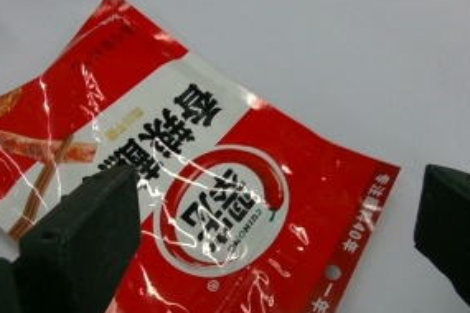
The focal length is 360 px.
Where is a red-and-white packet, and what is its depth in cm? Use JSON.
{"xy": [263, 198], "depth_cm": 20.2}
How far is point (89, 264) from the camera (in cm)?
7.1
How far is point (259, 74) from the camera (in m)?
0.255
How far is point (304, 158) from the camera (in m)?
0.221
